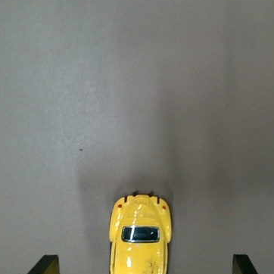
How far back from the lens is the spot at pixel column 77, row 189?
8.5 in
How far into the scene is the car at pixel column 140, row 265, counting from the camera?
7.4 in
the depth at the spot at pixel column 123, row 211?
7.9 in
